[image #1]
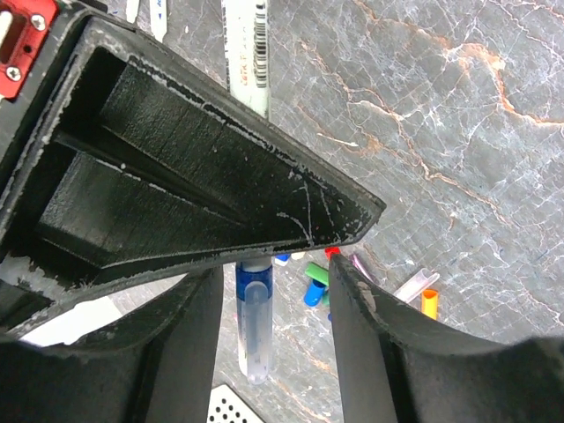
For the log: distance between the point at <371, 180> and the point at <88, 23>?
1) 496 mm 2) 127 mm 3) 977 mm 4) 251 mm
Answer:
4
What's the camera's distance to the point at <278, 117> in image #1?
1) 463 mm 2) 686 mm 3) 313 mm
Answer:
3
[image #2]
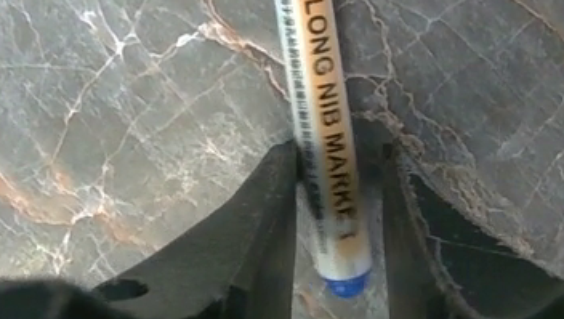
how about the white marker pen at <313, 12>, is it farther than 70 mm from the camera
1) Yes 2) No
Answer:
1
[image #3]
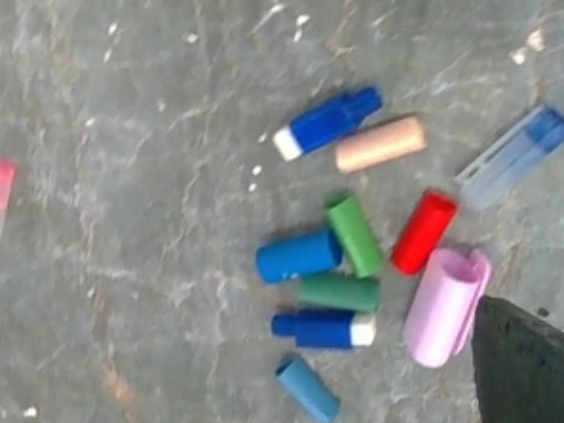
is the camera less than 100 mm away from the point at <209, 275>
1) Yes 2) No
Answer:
2
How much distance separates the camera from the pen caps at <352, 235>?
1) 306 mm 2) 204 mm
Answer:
1
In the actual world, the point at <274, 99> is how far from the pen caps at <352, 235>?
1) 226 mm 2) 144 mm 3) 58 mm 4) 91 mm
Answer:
3
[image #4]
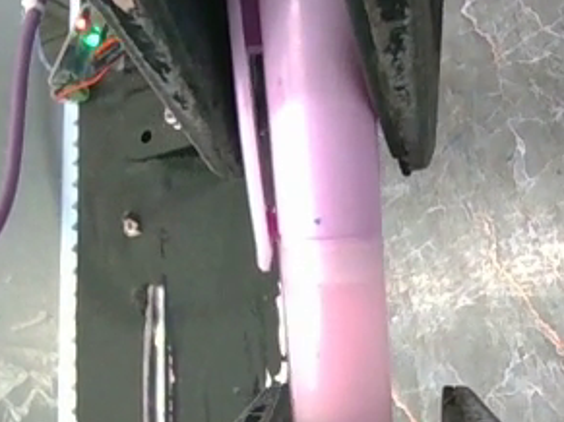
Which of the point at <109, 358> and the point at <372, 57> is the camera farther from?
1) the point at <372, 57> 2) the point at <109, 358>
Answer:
2
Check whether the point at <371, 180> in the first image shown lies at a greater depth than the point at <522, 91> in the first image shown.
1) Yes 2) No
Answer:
1
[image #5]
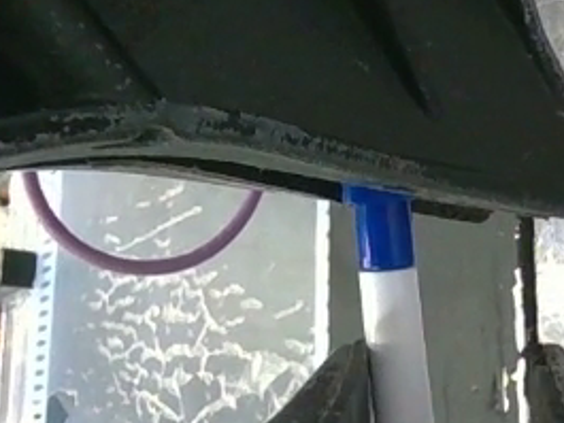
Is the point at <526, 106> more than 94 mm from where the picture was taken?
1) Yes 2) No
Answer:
1
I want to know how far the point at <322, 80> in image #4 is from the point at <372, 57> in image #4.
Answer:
8 mm
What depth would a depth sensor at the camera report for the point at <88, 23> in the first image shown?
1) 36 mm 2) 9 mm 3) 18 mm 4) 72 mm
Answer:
4
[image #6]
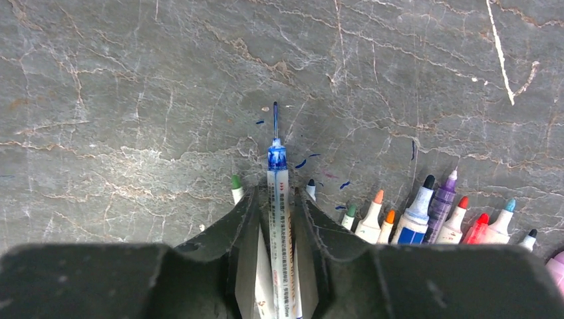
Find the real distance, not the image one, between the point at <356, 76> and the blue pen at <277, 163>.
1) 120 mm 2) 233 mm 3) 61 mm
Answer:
3
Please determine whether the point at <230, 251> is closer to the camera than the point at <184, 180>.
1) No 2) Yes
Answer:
2
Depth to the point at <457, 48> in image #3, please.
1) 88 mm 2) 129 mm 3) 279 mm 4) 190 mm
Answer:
3
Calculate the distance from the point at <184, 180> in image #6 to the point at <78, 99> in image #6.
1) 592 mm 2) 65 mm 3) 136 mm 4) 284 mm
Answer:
2
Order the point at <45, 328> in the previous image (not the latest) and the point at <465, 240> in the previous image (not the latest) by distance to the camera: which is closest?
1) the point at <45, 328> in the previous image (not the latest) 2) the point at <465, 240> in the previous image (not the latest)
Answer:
2
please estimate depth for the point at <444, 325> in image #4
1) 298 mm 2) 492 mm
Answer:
1
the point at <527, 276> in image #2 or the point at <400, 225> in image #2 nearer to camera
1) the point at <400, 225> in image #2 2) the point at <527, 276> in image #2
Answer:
2
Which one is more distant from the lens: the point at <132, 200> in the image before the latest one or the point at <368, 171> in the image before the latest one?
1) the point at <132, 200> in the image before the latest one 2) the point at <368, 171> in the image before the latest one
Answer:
1
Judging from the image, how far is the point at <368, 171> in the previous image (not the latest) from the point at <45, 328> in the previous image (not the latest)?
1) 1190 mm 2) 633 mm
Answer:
2
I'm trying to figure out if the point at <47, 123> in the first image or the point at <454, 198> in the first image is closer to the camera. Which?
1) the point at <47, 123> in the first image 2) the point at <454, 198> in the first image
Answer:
1
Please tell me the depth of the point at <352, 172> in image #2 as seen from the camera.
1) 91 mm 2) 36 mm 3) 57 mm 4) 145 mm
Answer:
4
